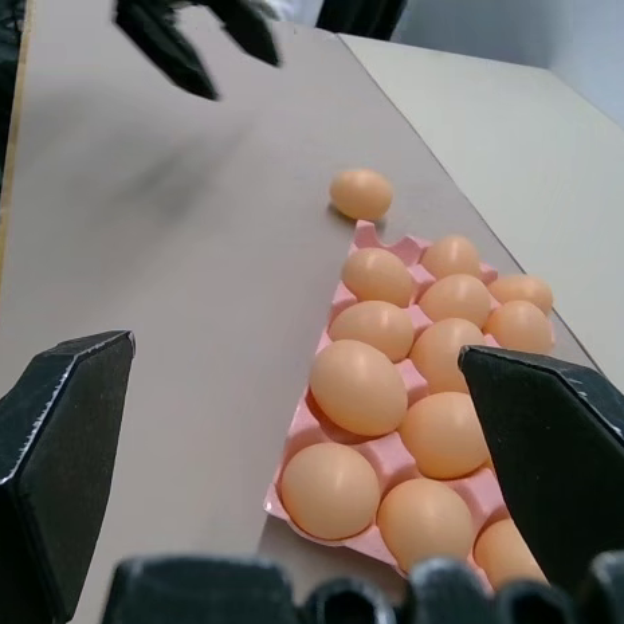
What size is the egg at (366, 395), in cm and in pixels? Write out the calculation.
Actual size ≈ 4.9 cm
Opposite edges: (321, 350), (396, 425)
Apparent size = √((396 − 321)² + (425 − 350)²) = 106 px
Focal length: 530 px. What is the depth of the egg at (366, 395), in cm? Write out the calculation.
Depth = focal length × actual size / apparent size = 530 × 4.9 / 106 = 24.5 cm
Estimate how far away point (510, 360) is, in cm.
8.6
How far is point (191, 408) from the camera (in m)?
0.267
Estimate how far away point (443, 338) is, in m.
0.280
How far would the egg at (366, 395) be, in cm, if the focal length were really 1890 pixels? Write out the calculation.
Depth = focal length × actual size / apparent size = 1890 × 4.9 / 106 = 87.4 cm
